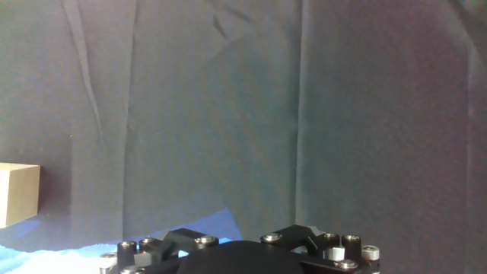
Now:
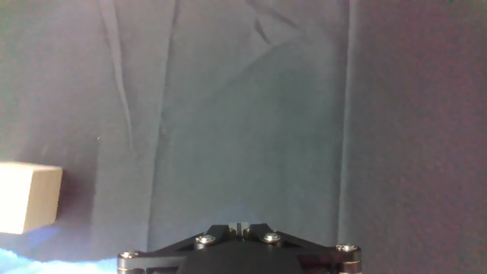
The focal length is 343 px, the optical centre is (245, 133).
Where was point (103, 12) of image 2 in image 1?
[67, 15]
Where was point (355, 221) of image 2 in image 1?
[311, 201]
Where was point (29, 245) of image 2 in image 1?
[13, 237]
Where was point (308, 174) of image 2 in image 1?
[268, 161]
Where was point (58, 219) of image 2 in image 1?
[39, 212]
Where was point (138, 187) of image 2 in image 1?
[111, 179]
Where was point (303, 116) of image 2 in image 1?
[261, 108]
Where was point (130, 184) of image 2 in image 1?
[104, 177]
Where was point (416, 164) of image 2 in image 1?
[365, 147]
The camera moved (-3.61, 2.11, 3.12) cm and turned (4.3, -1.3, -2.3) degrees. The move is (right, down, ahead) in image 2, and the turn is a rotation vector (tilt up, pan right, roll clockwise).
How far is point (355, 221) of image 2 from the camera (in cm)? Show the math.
Same point in image 1: (311, 201)
Lens distortion: small
Without the rotation = (311, 201) rotated by (-4.3, 1.3, 2.3) degrees = (317, 231)
Disparity in x = 317 - 355 = -38 px
Pixels from centre = 317 - 245 = 72 px
Depth = (focal length * move right - pixels from centre * move ahead) / disparity = (343 * (-3.61) - 72 * 3.12) / (-38) = (-1238.23 - 224.64) / (-38) = -1462.87 / (-38) = 38.5 cm
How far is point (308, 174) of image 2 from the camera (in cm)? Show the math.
Same point in image 1: (268, 161)
Lens distortion: small
Without the rotation = (268, 161) rotated by (-4.3, 1.3, 2.3) degrees = (274, 188)
Disparity in x = 274 - 308 = -34 px
Pixels from centre = 274 - 245 = 29 px
Depth = (focal length * move right - pixels from centre * move ahead) / disparity = (343 * (-3.61) - 29 * 3.12) / (-34) = (-1238.23 - 90.48) / (-34) = -1328.71 / (-34) = 39.1 cm
